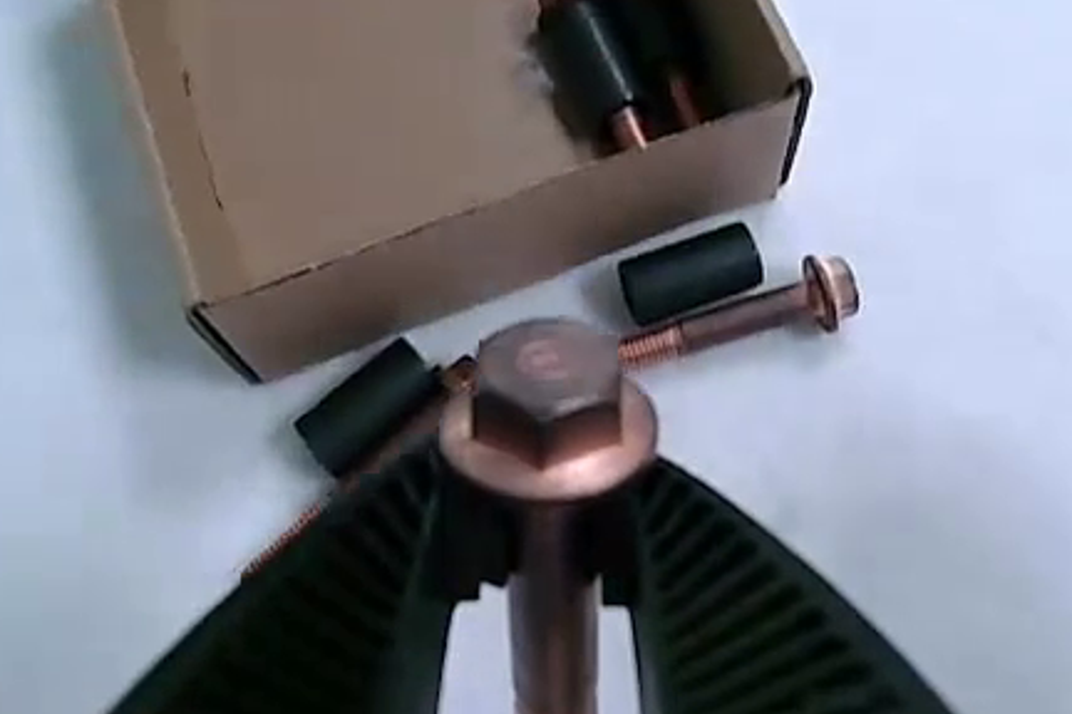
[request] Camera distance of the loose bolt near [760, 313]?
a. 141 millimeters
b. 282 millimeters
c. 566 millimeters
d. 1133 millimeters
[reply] b. 282 millimeters
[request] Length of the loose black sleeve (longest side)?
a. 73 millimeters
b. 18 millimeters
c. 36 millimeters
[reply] c. 36 millimeters
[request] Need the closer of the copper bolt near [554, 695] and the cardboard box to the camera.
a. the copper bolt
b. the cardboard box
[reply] a. the copper bolt
